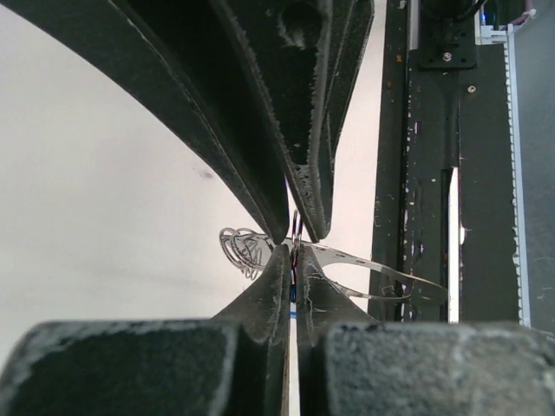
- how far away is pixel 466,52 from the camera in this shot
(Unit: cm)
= 46.1
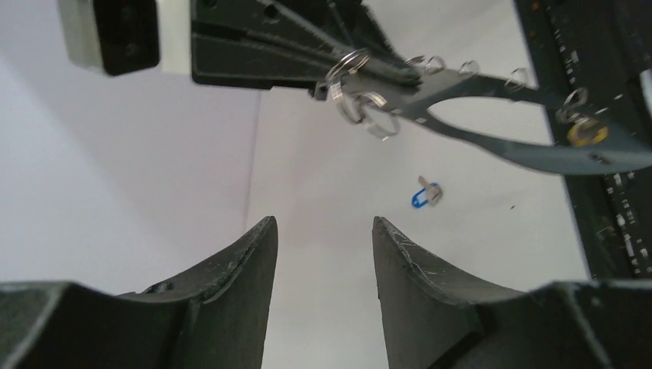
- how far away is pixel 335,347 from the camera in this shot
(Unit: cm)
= 53.0
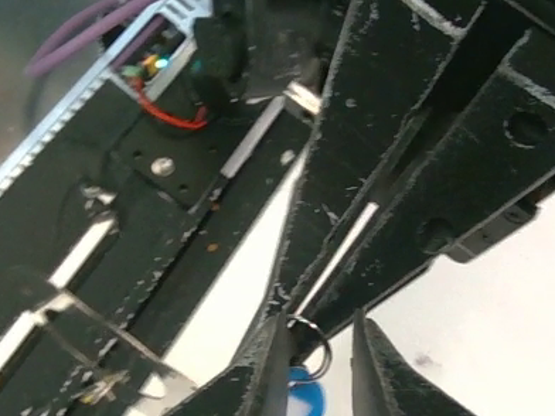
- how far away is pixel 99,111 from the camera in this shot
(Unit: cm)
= 46.0
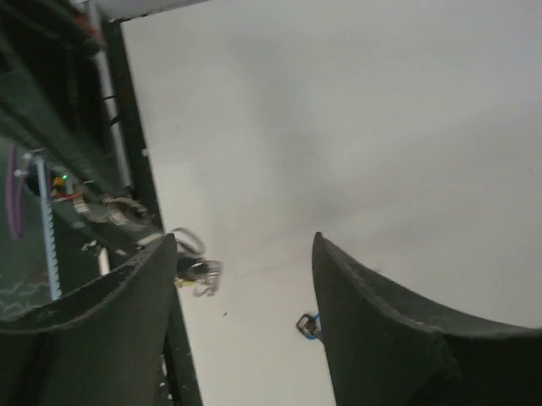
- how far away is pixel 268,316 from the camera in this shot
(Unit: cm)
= 47.2
